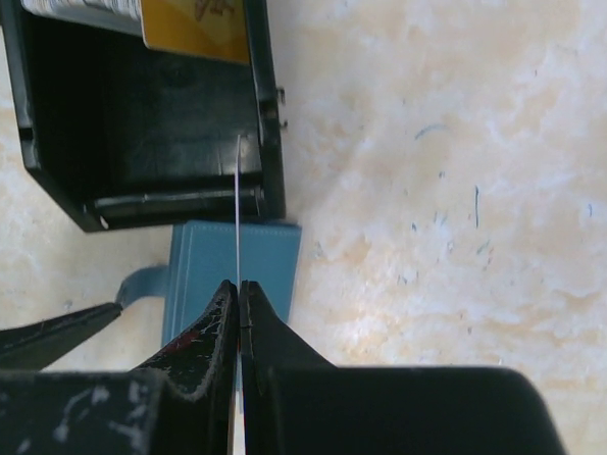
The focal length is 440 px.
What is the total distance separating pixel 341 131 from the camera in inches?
10.68

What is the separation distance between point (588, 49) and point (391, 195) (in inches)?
5.34

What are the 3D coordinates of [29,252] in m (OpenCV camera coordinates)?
(-0.185, 0.017, 0.279)

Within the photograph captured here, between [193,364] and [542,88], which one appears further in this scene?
[542,88]

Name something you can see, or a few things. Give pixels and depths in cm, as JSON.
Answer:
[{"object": "gold card", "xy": [194, 21], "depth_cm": 19.3}]

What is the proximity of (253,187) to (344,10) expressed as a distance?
0.392ft

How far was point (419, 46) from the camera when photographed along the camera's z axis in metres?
0.265

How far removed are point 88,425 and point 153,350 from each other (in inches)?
11.25

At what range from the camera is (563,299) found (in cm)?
29.2

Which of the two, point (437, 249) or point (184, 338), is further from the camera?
point (437, 249)

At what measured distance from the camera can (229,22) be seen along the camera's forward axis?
0.208 metres

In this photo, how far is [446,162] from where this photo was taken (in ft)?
0.906

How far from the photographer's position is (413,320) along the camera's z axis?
29.2cm

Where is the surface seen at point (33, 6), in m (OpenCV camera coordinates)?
(-0.122, -0.100, 0.185)

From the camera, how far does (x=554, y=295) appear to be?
0.292 meters

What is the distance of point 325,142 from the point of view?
27.2 centimetres

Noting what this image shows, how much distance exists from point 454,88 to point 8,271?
0.311m

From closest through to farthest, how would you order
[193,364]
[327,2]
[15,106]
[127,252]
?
[193,364]
[15,106]
[327,2]
[127,252]
